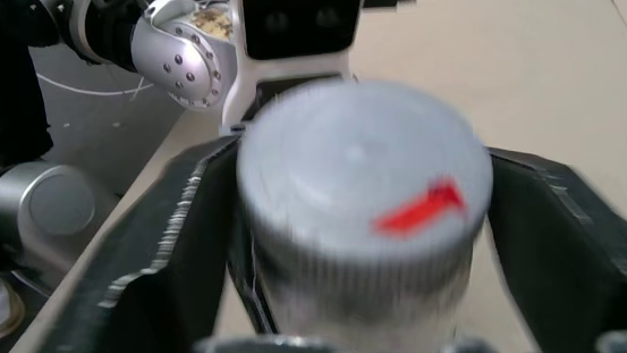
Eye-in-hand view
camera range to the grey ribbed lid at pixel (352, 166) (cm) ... 8
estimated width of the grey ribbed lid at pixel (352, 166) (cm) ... 5
